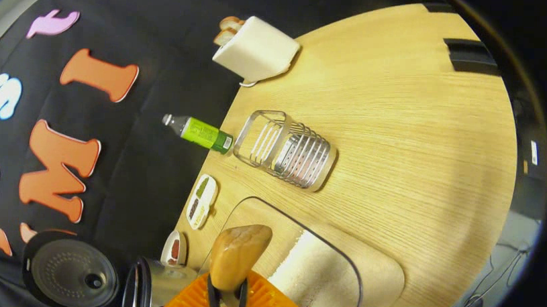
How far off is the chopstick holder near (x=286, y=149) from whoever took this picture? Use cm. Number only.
24.3
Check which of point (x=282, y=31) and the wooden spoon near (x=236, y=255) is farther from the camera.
point (x=282, y=31)
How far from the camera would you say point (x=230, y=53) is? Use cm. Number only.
47.1
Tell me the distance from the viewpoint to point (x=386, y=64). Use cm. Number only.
27.3
